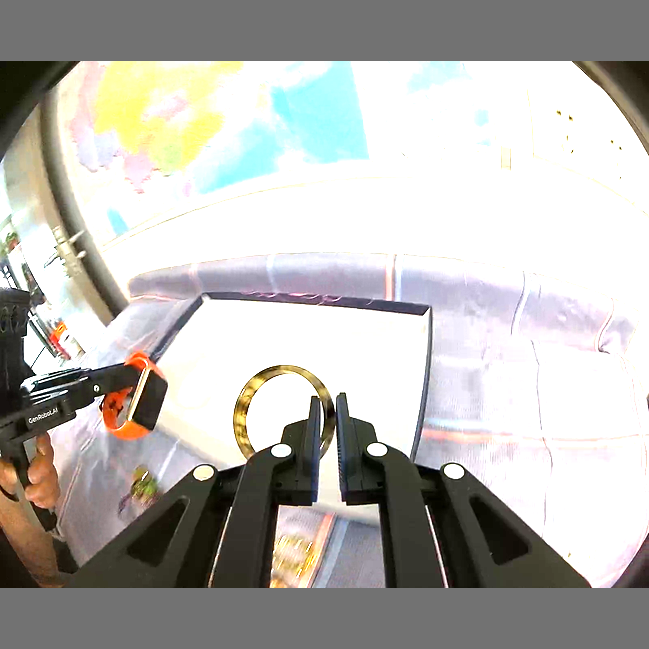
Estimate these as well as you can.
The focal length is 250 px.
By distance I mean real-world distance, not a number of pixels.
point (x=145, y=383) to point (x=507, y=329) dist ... 37.0 centimetres
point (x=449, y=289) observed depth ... 25.7 centimetres
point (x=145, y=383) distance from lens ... 13.5 centimetres
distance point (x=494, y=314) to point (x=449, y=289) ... 6.8 centimetres
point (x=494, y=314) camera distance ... 25.1 centimetres
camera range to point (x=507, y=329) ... 25.2 centimetres
